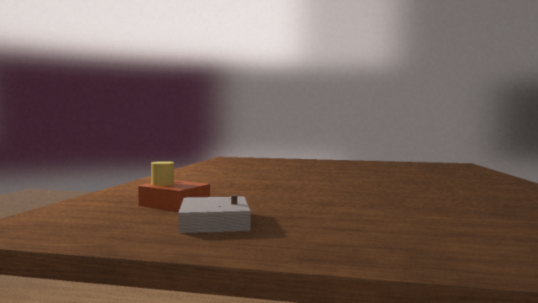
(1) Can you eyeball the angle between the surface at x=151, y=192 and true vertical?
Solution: 1 deg
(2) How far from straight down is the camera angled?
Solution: 86 deg
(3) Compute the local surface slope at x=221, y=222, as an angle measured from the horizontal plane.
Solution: 90 deg
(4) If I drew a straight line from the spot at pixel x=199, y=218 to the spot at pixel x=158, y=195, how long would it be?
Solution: 162 millimetres
